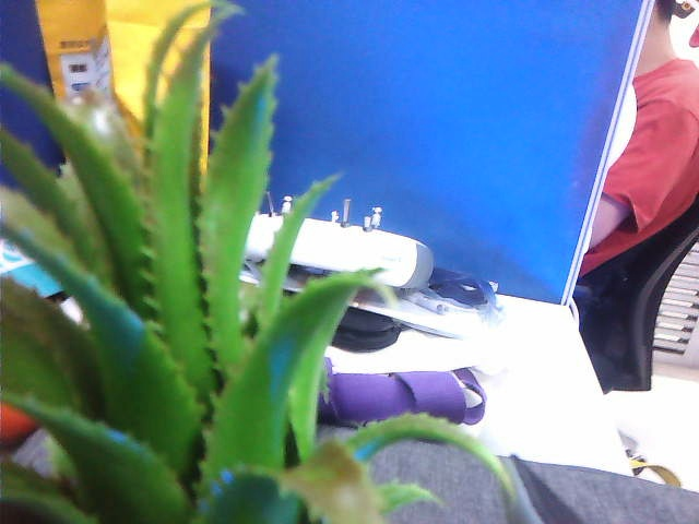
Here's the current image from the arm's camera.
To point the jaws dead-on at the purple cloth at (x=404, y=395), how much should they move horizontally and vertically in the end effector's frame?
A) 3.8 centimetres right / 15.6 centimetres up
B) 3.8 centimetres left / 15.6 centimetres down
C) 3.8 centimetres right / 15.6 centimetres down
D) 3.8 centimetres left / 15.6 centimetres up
C
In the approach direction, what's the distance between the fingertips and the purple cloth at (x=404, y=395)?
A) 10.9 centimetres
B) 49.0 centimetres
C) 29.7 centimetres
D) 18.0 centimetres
D
